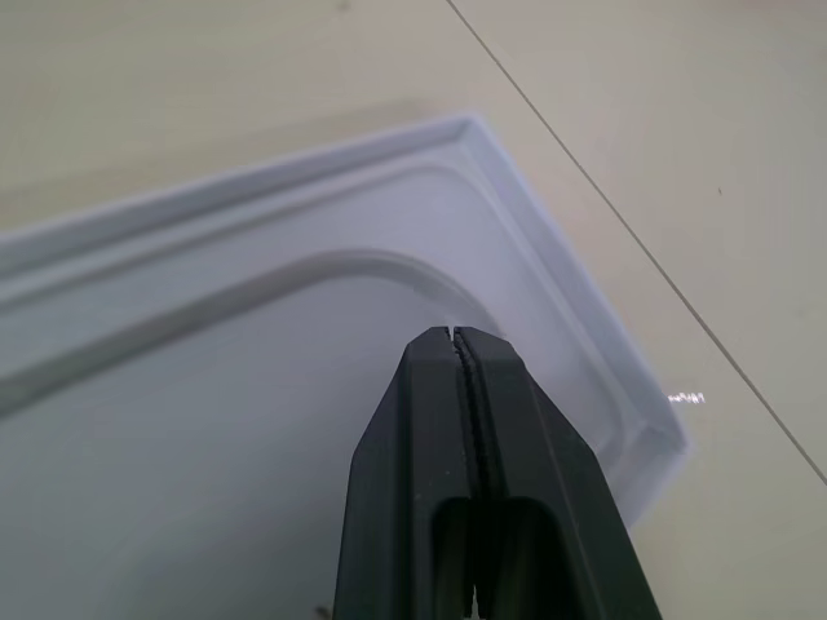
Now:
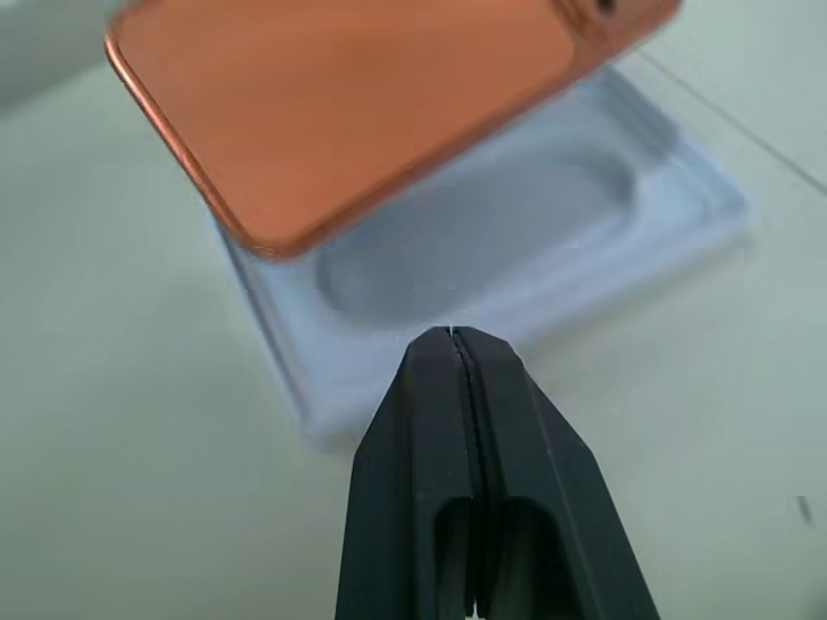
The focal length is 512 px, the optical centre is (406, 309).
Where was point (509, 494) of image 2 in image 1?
on the gripper
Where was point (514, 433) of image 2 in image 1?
on the gripper
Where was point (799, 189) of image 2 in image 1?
[680, 323]
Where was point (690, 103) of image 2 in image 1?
[561, 168]
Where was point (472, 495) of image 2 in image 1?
on the gripper
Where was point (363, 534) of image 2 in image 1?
on the gripper
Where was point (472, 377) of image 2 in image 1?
on the gripper
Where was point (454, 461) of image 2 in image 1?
on the gripper
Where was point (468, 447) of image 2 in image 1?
on the gripper
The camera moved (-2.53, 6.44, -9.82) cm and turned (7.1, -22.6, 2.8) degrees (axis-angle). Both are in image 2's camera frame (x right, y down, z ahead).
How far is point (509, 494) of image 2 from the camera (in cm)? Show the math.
Match in image 1: it moves with the camera, so can't triangulate
Estimated depth ≈ 5.7 cm
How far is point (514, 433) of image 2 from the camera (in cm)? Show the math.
Match in image 1: it moves with the camera, so can't triangulate
Estimated depth ≈ 6.5 cm
